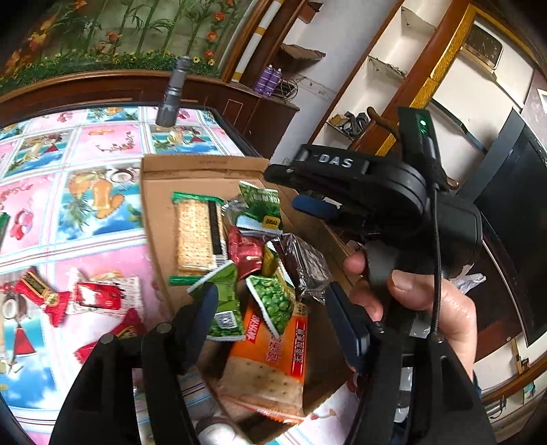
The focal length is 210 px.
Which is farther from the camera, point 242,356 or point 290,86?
point 290,86

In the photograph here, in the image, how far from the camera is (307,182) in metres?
0.152

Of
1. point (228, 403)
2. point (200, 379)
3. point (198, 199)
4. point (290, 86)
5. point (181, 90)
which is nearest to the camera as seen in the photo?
point (228, 403)

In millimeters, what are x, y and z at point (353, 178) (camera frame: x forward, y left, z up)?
(102, -43, 27)

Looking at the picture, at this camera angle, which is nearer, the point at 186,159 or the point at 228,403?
the point at 228,403

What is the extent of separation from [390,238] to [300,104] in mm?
1638

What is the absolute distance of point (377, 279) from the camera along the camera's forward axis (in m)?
0.118

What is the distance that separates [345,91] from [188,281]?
4.068 ft

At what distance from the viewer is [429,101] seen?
74.1 centimetres

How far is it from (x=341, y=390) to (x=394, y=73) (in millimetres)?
1399

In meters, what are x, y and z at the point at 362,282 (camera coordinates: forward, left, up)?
(0.128, -0.060, -0.034)

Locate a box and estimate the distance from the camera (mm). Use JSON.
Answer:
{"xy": [202, 168], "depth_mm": 274}

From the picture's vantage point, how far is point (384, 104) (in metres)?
0.964

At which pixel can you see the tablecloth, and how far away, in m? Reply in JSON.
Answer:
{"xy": [102, 143], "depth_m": 0.239}

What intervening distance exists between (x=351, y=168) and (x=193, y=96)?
1308 millimetres

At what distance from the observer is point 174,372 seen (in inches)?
2.11

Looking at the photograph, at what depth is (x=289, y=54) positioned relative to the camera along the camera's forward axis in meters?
1.036

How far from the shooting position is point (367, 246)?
0.131 meters

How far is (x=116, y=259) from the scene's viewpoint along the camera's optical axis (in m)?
0.155
